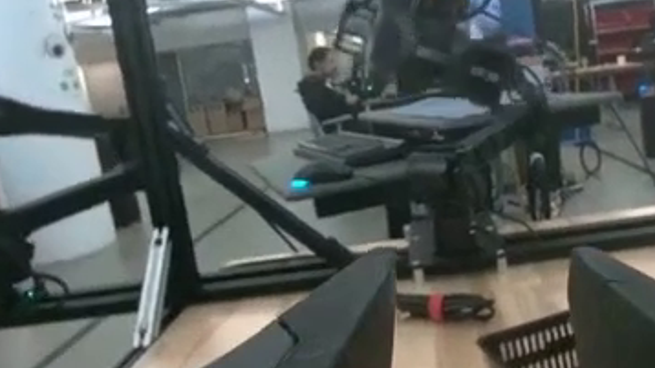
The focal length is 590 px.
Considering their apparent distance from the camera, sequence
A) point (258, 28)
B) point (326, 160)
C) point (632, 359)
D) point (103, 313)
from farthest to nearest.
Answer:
1. point (258, 28)
2. point (326, 160)
3. point (103, 313)
4. point (632, 359)

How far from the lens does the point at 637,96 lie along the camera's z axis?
4.32m

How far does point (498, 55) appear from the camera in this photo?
609 mm

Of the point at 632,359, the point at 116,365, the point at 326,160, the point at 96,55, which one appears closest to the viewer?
the point at 632,359

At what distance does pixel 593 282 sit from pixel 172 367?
618 millimetres

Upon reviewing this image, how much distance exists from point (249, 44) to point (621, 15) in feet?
9.28

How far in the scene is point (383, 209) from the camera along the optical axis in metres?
1.20

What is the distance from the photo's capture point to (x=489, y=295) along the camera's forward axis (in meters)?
0.67

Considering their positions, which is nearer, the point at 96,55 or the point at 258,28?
the point at 96,55

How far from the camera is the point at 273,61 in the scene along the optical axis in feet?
15.19

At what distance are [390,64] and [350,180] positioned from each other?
581 mm

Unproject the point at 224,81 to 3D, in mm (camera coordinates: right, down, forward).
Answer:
(-760, -776, 4660)

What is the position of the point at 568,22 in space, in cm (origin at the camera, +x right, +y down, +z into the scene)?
(179.9, -121.3, 420.9)

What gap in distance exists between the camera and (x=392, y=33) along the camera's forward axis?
589 mm

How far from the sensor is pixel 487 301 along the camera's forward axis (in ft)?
2.09

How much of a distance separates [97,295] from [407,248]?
428 millimetres

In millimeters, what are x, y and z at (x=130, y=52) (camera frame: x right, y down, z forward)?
(-232, -159, 758)

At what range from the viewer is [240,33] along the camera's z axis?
4.60 meters

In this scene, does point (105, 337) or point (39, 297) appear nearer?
point (105, 337)

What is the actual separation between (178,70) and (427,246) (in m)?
4.16

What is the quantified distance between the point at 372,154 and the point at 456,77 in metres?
0.67

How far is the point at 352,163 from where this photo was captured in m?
1.24
